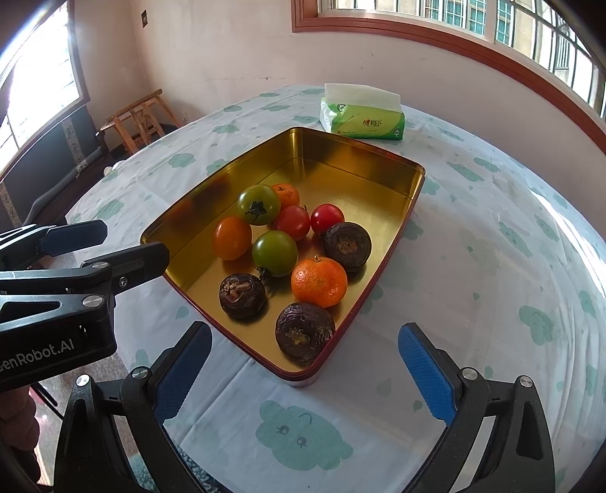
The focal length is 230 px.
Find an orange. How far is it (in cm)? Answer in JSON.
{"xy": [319, 281], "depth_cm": 15.4}
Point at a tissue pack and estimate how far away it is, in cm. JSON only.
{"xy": [364, 121], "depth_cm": 31.8}
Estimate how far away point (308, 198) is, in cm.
25.5
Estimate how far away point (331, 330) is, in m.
0.140
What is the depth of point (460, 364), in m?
0.140
